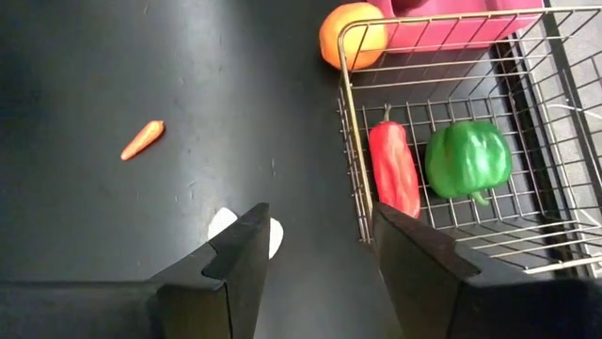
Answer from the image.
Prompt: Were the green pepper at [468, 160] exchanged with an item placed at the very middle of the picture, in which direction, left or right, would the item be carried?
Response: Right.

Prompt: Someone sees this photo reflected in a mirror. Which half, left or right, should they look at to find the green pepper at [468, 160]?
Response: Left.

